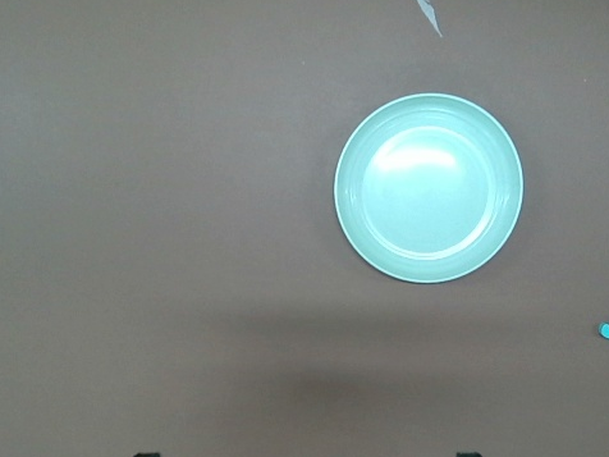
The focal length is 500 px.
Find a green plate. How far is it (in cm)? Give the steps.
Location: (430, 173)
Edges: (334, 188), (522, 188)
Span in pixels = 522 − 334 = 188 px
Actual span ≈ 19.7 cm
Distance = focal length × actual span ÷ span in pixels = 500 × 19.7 ÷ 188 = 52.4 cm
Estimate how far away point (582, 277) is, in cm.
55.0
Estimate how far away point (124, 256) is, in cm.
57.2
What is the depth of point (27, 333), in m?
0.591
